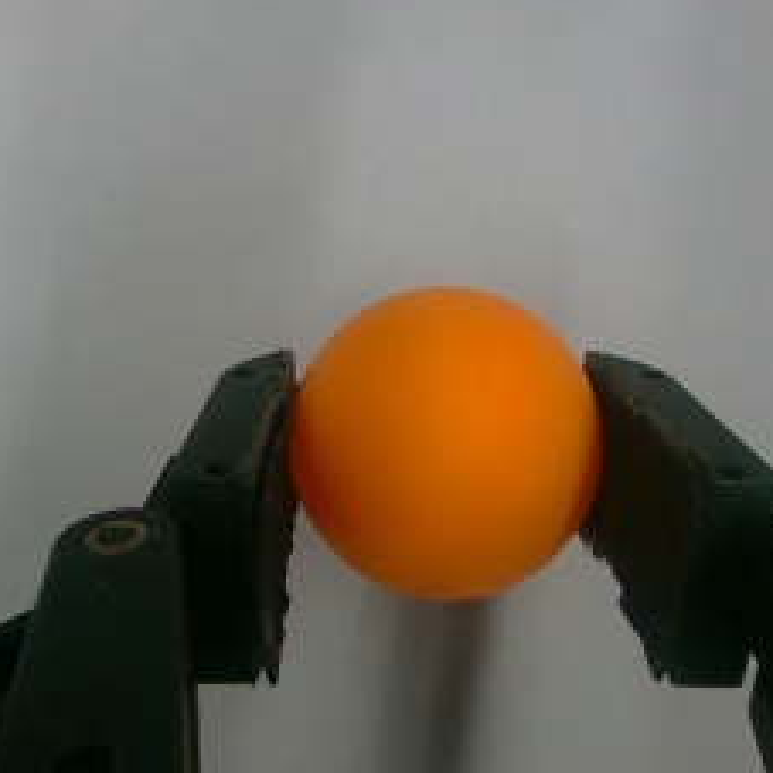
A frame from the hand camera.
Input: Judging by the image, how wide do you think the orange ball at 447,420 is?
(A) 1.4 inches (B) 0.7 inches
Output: (A) 1.4 inches
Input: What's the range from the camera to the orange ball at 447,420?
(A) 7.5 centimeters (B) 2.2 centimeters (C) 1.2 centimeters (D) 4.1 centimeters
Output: (A) 7.5 centimeters
